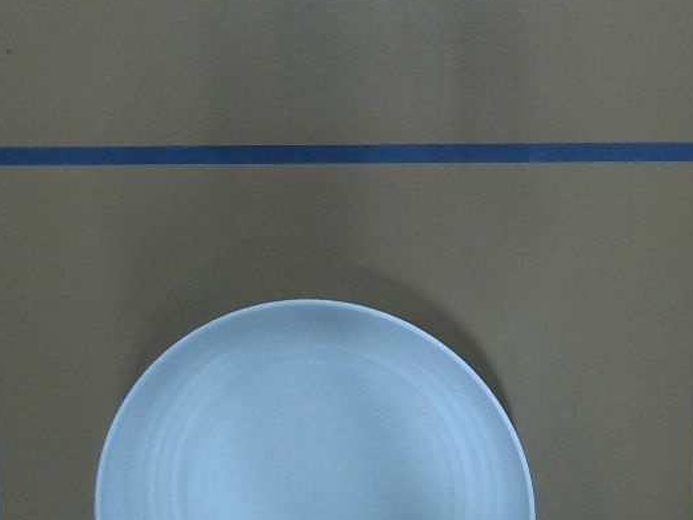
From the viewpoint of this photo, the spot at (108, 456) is 329 mm away.
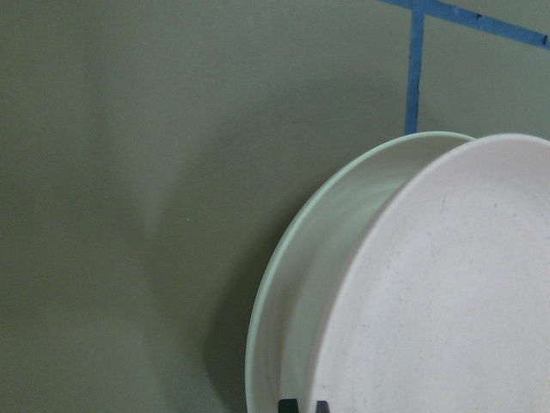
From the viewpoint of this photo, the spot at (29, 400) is 166 mm away.
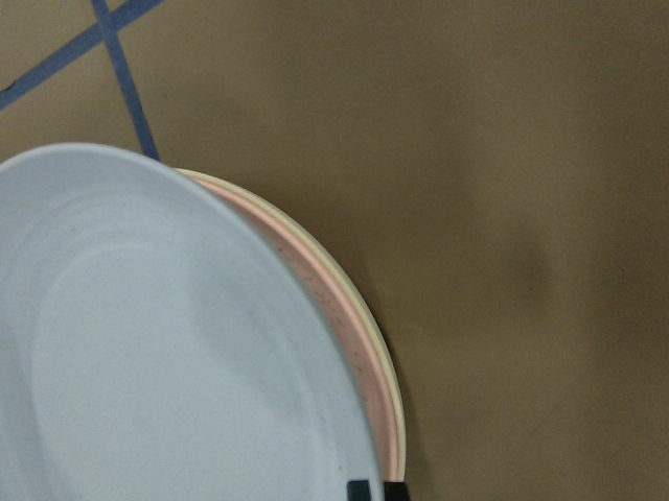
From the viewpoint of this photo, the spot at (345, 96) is 203 mm away.
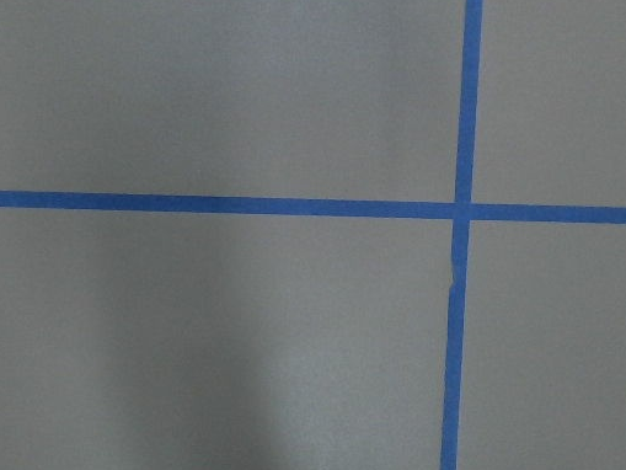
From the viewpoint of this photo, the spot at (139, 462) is 344 mm away.
